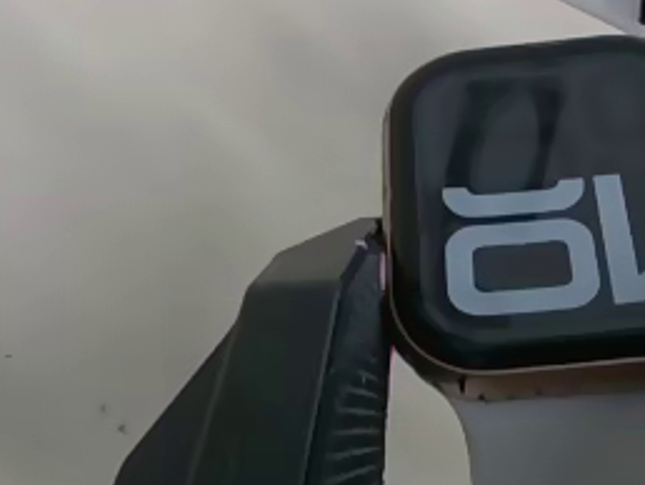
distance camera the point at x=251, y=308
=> 8.0 cm
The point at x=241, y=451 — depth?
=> 6.6 cm
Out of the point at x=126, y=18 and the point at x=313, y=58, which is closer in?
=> The point at x=126, y=18
